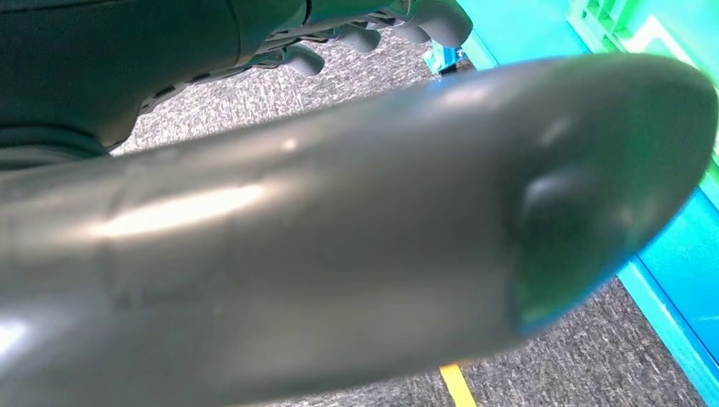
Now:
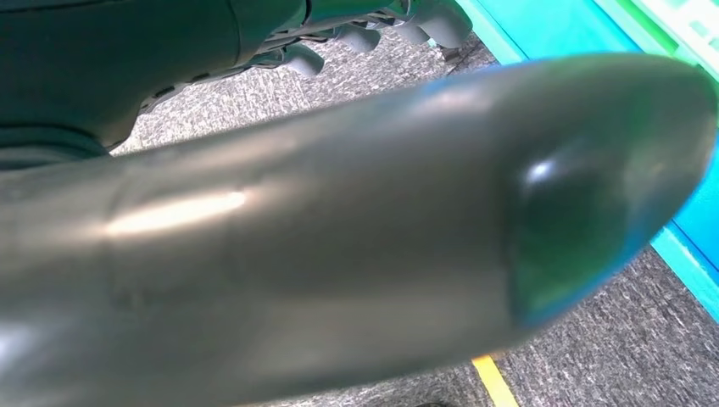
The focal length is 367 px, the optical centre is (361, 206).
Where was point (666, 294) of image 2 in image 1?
[643, 340]
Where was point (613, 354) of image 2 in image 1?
[588, 395]
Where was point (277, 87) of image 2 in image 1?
[278, 98]
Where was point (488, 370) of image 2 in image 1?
[465, 402]
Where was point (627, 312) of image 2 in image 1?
[604, 354]
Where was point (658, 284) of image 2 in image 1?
[636, 329]
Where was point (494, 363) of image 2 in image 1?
[471, 395]
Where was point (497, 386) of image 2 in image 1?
out of view
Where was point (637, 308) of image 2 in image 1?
[615, 351]
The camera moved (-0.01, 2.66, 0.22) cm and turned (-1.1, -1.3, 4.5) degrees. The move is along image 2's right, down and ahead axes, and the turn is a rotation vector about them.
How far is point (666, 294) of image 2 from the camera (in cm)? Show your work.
Same point in image 1: (643, 340)
Lens distortion: small
With the camera's turn undone = (643, 340) rotated by (1.1, 1.3, -4.5) degrees = (664, 311)
Disparity in y = 311 - 294 = 17 px
Pixels from centre = 311 - 206 = 105 px
Depth = (focal length * move down - pixels from centre * move ahead) / disparity = (367 * 2.66 - 105 * 0.22) / 17 = (976.22 - 23.1) / 17 = 953.12 / 17 = 56.1 cm
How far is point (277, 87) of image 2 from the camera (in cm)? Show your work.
Same point in image 1: (278, 98)
Lens distortion: small
With the camera's turn undone = (278, 98) rotated by (1.1, 1.3, -4.5) degrees = (278, 97)
Disparity in y = 97 - 87 = 10 px
Pixels from centre = 97 - 206 = -109 px
Depth = (focal length * move down - pixels from centre * move ahead) / disparity = (367 * 2.66 - (-109) * 0.22) / 10 = (976.22 - (-23.98)) / 10 = 1000.2 / 10 = 100.0 cm
